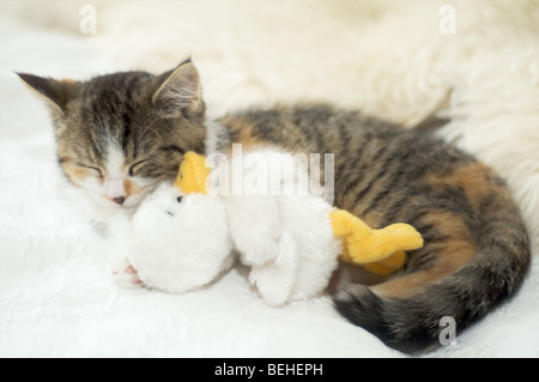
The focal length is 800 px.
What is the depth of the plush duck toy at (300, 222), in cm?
43.3
